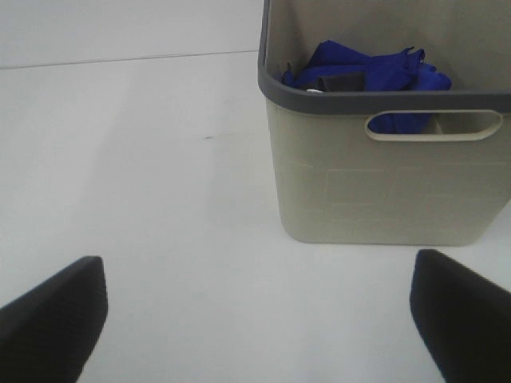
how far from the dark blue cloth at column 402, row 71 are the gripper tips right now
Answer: About 390mm.
